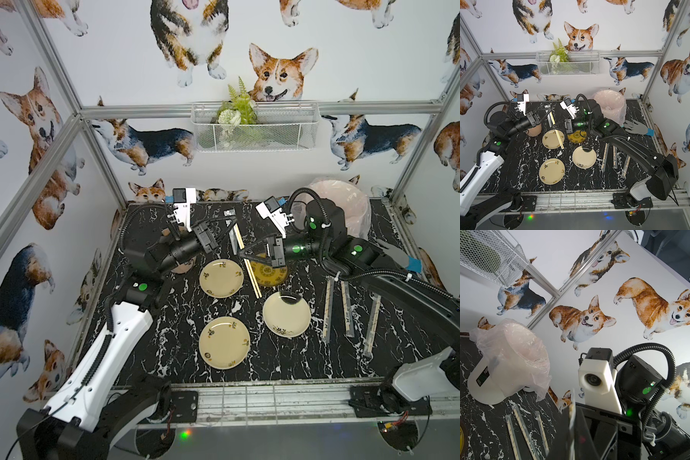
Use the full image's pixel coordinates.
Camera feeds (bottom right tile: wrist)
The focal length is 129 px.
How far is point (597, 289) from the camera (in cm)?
78.9
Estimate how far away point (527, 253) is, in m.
0.527
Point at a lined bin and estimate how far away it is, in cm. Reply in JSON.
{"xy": [504, 373], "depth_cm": 37.1}
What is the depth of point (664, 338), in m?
0.666
